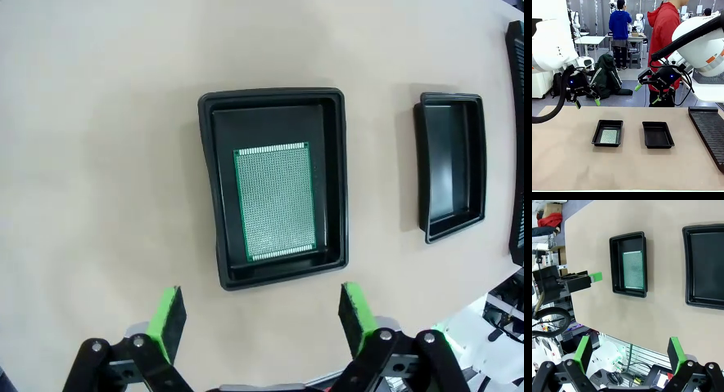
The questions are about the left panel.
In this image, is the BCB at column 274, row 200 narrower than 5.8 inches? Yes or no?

Yes

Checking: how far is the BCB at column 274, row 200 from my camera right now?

Around 12.0 inches

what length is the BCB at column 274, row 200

Around 4.7 inches

